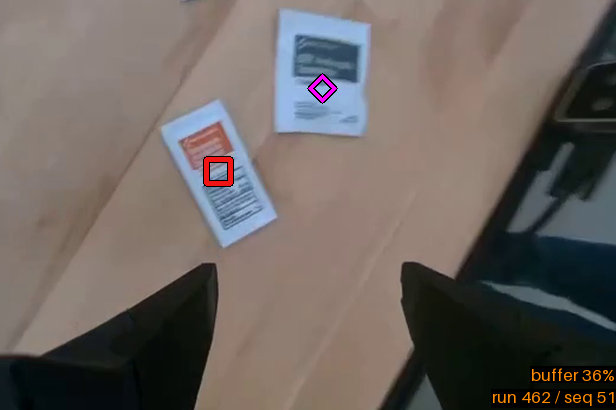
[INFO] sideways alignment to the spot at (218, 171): 0.04 m to the left
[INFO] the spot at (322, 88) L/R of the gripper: right
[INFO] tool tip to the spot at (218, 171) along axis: 0.08 m
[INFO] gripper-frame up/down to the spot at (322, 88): 0.05 m up
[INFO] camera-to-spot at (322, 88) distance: 0.19 m
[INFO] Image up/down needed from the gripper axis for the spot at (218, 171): up
